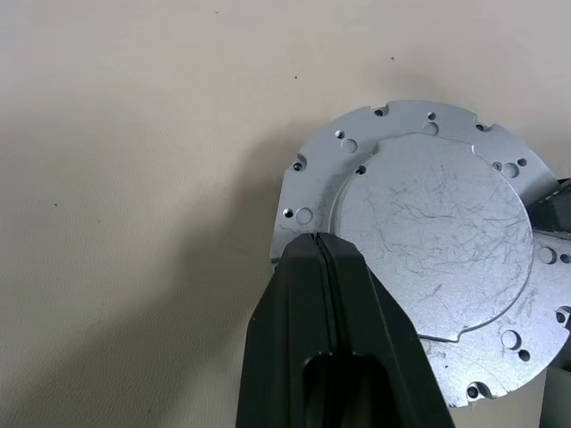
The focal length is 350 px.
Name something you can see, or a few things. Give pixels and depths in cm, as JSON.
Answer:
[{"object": "lid", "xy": [427, 224], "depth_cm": 10.0}]

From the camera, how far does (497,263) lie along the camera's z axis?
0.321 feet

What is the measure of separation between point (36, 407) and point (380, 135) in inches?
4.89

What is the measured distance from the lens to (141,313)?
105mm

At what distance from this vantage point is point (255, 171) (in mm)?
136

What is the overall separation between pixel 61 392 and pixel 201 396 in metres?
0.036

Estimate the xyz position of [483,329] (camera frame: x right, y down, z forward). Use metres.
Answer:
(0.052, 0.029, 0.093)

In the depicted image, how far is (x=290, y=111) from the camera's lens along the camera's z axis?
0.156 metres

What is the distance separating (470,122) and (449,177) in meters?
0.029

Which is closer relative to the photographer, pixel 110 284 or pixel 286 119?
pixel 110 284

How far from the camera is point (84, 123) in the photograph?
12.4 cm

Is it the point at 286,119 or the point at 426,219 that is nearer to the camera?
the point at 426,219

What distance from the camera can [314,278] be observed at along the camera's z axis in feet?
0.224

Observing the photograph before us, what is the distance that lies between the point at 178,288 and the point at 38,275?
0.039 m

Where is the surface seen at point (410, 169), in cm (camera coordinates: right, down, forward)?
(3.7, -1.5, 10.6)

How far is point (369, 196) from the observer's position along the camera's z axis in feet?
0.336

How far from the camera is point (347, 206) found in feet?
0.333
